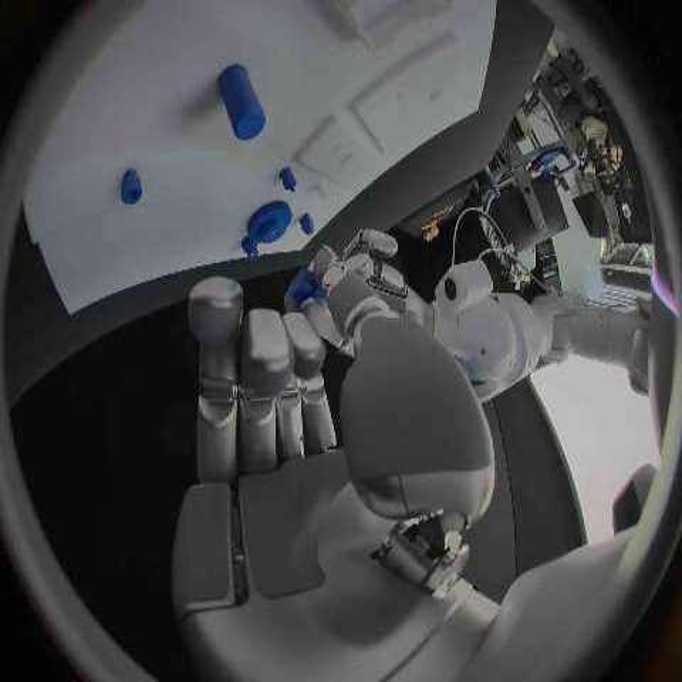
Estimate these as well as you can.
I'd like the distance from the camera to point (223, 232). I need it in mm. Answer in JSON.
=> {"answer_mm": 185}
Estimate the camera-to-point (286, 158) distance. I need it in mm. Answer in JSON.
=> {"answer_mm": 144}
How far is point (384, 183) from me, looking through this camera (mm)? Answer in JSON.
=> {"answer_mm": 298}
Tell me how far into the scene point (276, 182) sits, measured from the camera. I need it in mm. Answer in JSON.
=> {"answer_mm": 167}
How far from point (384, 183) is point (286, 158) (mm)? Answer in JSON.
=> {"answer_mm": 225}
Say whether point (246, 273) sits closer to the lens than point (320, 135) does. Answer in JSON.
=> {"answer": false}
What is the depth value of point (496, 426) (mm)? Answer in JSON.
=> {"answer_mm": 1354}
